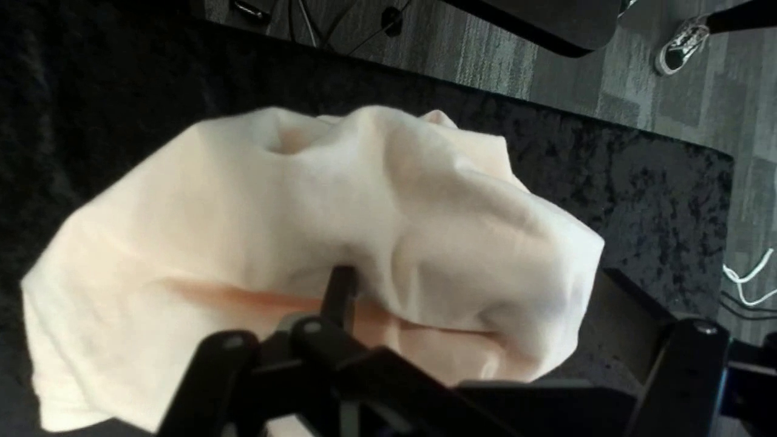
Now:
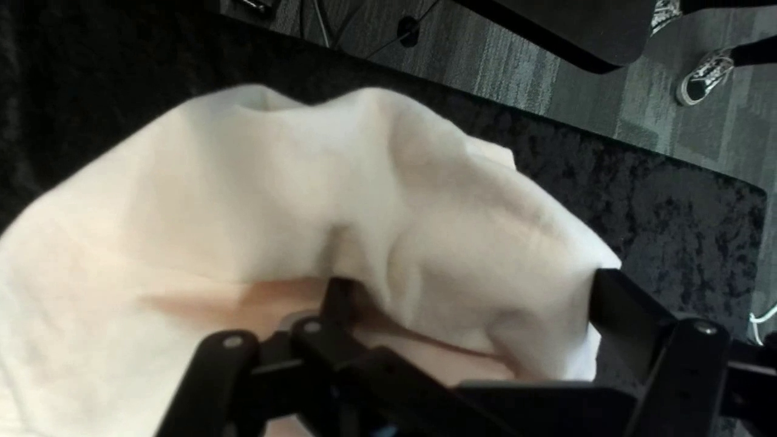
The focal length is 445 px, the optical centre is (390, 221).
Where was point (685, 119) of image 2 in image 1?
[665, 89]
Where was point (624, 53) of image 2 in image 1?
[597, 37]
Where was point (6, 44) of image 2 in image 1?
[34, 66]
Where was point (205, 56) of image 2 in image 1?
[214, 65]
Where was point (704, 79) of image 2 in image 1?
[681, 48]
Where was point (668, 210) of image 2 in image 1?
[643, 180]
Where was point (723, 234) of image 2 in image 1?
[695, 199]
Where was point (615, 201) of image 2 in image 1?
[594, 175]
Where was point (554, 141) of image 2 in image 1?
[537, 123]
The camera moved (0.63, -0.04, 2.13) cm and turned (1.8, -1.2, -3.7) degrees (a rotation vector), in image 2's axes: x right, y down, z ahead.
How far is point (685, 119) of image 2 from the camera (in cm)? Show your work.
Same point in image 1: (665, 89)
Lens distortion: small
Without the rotation = (665, 89) rotated by (-1.8, 1.2, 3.7) degrees = (683, 121)
Parallax in x = 683 - 685 = -2 px, too small to triangulate
Depth by eye ≈ 162.8 cm
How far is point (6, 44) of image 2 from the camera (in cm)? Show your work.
Same point in image 1: (34, 66)
Lens distortion: small
Without the rotation = (34, 66) rotated by (-1.8, 1.2, 3.7) degrees = (63, 62)
Parallax in x = 63 - 6 = 57 px
Pixels from centre = 63 - 390 = -327 px
Depth = (focal length * move right - pixels from centre * move ahead) / parallax = (445 * 0.63 - (-327) * 2.13) / 57 = (280.35 - (-696.51)) / 57 = 976.86 / 57 = 17.1 cm
